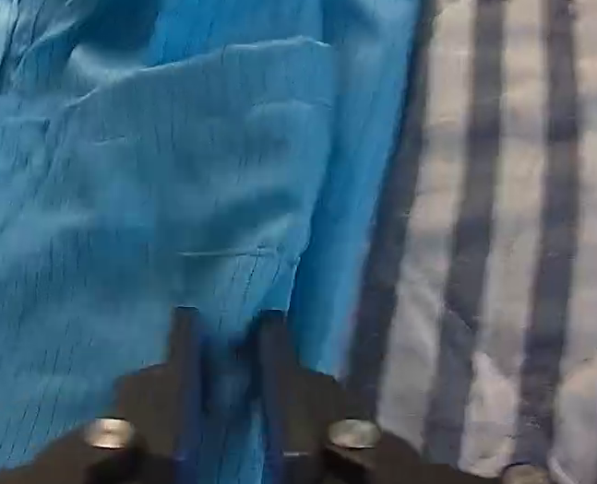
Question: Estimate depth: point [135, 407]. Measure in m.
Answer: 0.088 meters

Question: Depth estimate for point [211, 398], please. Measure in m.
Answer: 0.120 meters

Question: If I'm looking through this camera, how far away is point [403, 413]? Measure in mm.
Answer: 134 millimeters

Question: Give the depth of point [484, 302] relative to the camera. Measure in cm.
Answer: 13.7 centimeters

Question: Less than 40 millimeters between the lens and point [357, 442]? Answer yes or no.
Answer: no

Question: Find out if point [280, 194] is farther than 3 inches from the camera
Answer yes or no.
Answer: yes

